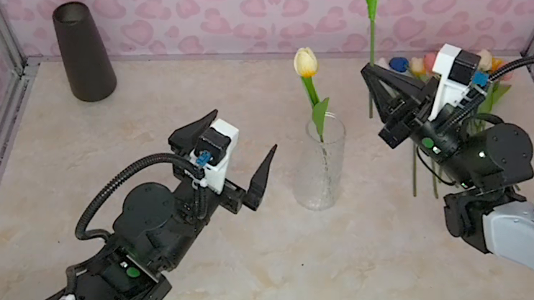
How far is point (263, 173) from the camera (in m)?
0.68
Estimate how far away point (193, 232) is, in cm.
64.7
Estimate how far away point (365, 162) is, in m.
1.05
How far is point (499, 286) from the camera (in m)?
0.90
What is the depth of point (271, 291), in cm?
88.8
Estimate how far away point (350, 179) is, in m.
1.02
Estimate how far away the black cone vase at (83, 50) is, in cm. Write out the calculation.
True size: about 22.5 cm
Edge pixels: (68, 0), (98, 101)
Size in the image = sqrt((98 - 68)^2 + (101 - 0)^2) = 105 px
Focal length: about 540 px
Depth = focal length * true size / size in the image = 540 * 22.5 / 105 = 115.7 cm
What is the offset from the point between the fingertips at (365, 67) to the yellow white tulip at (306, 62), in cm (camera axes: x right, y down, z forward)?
-7.4, -1.1, 6.7
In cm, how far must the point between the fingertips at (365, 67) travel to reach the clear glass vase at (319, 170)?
23.4
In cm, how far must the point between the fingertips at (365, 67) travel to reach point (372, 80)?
2.1
